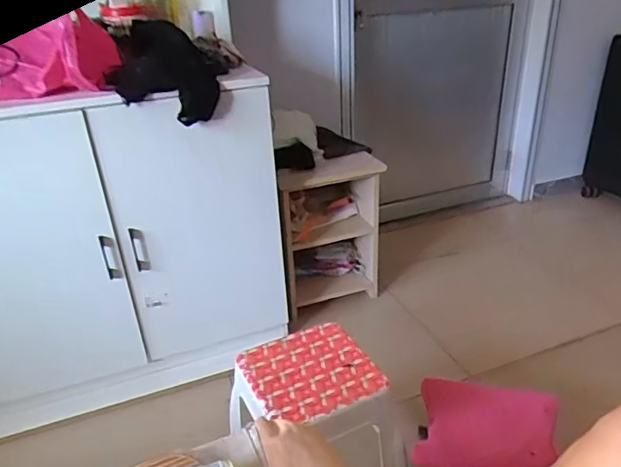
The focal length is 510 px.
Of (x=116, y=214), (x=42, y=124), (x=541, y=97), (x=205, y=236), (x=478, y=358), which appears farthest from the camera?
(x=541, y=97)

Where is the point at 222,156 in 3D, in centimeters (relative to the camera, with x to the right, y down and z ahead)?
(-21.6, -18.7, 126.3)

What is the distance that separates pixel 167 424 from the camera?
141.9cm

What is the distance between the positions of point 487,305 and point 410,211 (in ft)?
1.76

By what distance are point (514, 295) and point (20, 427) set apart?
1701 mm

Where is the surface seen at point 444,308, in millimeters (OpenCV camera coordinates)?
(486, 271, 1843)

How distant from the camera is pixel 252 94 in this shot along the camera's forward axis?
1.22 metres

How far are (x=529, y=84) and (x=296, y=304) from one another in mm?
1329

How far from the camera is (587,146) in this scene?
2.24m

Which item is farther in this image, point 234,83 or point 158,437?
point 158,437

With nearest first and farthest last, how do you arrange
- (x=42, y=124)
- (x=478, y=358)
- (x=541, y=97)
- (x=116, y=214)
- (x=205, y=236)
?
(x=42, y=124) < (x=116, y=214) < (x=205, y=236) < (x=478, y=358) < (x=541, y=97)

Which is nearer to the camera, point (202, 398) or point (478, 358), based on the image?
point (202, 398)

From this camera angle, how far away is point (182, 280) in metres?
1.36

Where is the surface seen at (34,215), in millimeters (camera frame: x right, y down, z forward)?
(-609, -39, 1148)

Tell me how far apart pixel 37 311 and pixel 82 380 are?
0.24 meters

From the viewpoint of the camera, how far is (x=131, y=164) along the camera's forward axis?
1.18m

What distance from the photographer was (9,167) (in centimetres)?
109.5

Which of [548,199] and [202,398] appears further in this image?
[548,199]

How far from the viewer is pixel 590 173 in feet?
7.49

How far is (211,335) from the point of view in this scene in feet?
4.77

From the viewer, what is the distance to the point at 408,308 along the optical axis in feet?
5.92

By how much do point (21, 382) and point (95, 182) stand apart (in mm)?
574

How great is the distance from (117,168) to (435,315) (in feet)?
3.89
